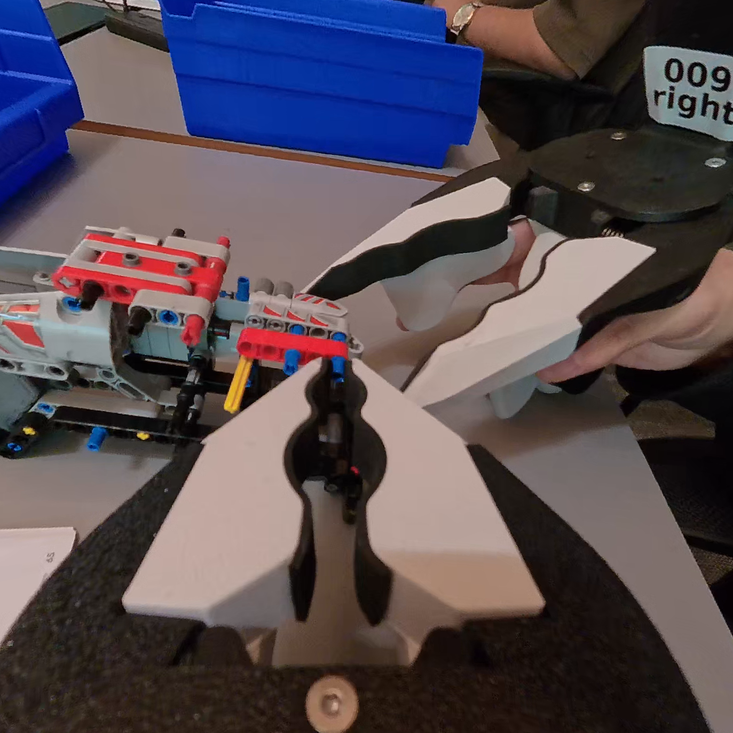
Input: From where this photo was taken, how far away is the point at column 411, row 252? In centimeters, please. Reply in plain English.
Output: Close to 18.7 cm.
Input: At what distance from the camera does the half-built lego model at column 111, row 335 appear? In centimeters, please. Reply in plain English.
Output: About 13.5 cm.
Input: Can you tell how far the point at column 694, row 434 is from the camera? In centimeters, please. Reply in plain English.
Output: I'd say 135.8 cm.
